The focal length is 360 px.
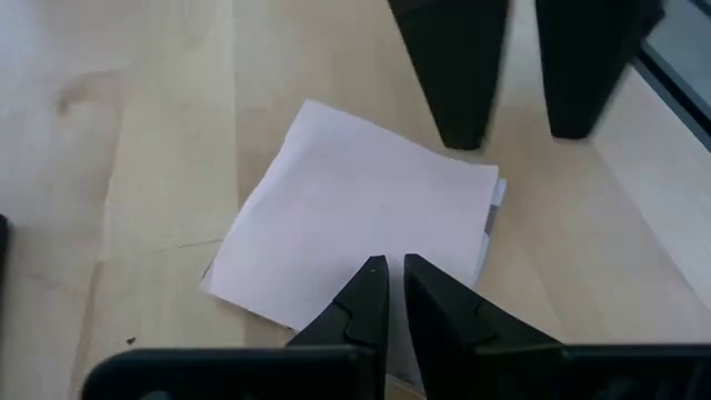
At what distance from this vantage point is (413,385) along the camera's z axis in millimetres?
94

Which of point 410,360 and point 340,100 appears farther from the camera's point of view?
point 340,100

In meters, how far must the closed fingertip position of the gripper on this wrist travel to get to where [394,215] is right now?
0.016

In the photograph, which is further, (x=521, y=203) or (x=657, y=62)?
(x=657, y=62)

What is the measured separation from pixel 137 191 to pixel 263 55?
8.1 cm

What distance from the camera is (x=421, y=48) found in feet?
0.282

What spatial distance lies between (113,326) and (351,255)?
0.071 meters

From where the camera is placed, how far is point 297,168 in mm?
122

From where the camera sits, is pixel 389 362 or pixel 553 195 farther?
pixel 553 195

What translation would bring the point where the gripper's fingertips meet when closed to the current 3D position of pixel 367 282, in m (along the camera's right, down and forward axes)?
(-0.008, -0.001, -0.025)

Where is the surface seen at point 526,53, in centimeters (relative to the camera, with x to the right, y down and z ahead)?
(7.6, -6.8, 16.2)

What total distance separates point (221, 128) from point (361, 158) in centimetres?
5.8

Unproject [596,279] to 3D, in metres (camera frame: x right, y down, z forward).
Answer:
(0.072, 0.023, 0.109)

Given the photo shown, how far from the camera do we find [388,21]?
175 millimetres

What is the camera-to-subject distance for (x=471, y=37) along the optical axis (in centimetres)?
7.6

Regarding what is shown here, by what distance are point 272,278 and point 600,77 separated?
10.9 centimetres

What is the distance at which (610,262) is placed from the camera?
0.112 metres

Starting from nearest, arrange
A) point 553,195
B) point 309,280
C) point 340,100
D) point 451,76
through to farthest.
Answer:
1. point 451,76
2. point 309,280
3. point 553,195
4. point 340,100

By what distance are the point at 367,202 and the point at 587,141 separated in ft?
0.294

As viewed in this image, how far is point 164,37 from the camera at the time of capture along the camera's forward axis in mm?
170

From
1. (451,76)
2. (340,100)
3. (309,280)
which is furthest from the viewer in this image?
(340,100)

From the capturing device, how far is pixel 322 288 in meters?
0.103

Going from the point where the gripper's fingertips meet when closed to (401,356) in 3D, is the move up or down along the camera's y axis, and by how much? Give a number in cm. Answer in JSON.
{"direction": "down", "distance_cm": 2.2}

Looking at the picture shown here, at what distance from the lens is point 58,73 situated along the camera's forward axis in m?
0.158

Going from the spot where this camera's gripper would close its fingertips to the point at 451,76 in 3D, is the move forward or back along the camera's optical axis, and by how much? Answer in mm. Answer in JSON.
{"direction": "back", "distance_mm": 27}

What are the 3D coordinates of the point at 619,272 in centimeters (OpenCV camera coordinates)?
(8.0, 2.1, 11.0)

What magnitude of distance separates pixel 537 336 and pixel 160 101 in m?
0.157
